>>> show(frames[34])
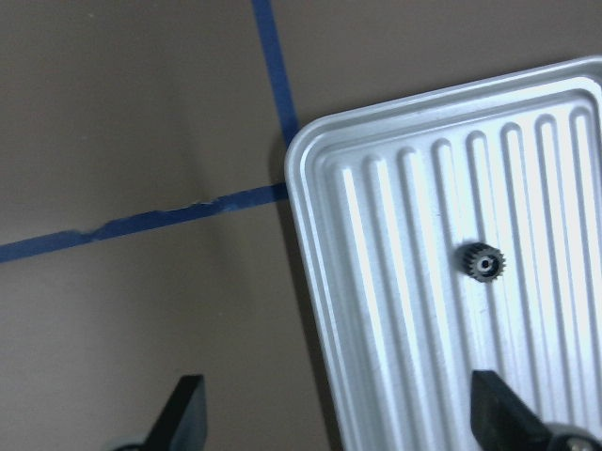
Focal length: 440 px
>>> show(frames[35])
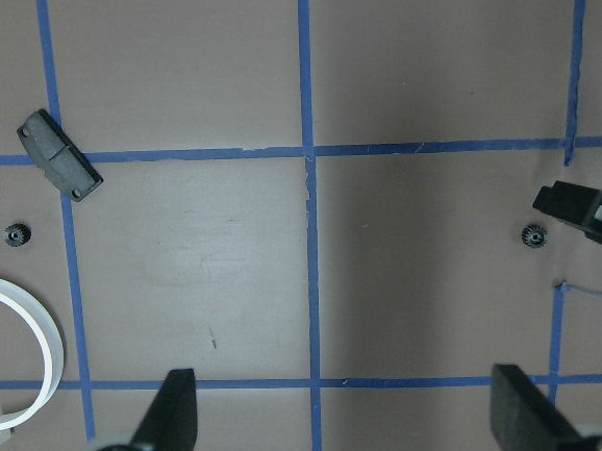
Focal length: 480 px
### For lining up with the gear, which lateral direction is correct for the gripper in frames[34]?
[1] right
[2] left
1

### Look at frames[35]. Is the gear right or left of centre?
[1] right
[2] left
1

